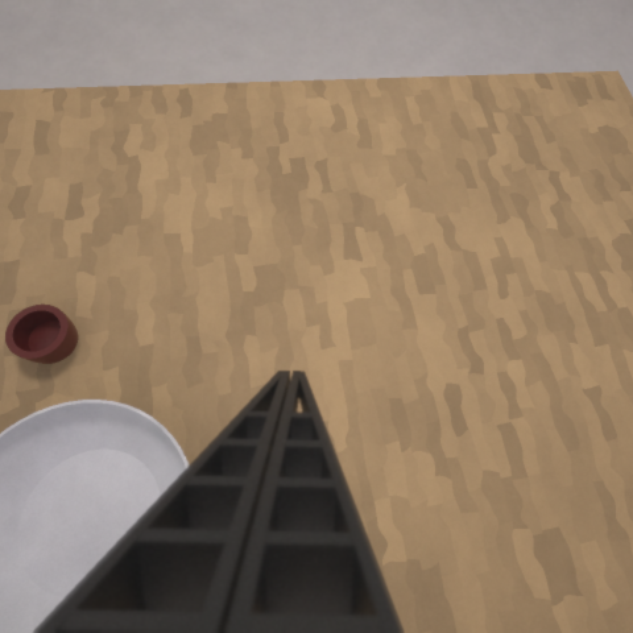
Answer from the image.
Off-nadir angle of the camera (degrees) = 23°
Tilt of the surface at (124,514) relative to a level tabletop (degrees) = 0°
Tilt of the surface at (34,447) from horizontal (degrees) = 41°
